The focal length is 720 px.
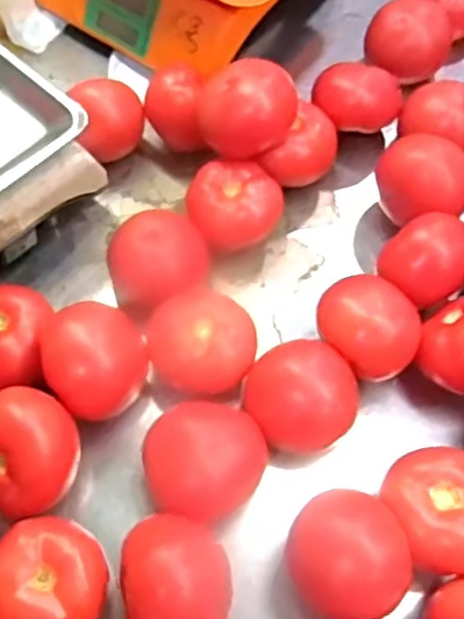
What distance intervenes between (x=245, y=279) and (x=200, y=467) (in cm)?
17.4

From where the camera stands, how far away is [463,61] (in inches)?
29.10

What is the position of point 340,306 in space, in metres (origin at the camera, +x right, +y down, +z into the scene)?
(0.076, -0.003, 0.514)

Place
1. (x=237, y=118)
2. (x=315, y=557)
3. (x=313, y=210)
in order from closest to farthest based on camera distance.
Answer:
1. (x=315, y=557)
2. (x=237, y=118)
3. (x=313, y=210)

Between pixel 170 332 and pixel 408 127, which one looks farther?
pixel 408 127

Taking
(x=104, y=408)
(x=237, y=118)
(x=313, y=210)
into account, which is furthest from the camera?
(x=313, y=210)

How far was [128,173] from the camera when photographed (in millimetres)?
642

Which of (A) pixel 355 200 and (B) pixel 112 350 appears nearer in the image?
(B) pixel 112 350

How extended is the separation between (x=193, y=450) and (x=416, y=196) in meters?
0.28

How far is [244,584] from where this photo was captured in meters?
0.49

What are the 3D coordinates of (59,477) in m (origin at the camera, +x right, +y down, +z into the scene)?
(-0.112, 0.109, 0.467)

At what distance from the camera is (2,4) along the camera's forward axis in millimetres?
664

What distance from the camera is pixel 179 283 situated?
55.9cm

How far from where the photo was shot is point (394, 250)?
544 millimetres

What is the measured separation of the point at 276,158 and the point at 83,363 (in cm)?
23.7

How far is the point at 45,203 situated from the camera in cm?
54.8

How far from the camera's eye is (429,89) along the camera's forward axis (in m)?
0.63

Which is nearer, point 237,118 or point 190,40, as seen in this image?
point 237,118

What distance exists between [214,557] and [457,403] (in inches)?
8.93

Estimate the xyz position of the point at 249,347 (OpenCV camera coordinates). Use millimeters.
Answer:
(12, 27, 525)

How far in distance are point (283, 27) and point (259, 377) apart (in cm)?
41.8

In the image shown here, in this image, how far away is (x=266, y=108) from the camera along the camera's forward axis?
0.56 meters

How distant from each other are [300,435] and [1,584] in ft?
0.70
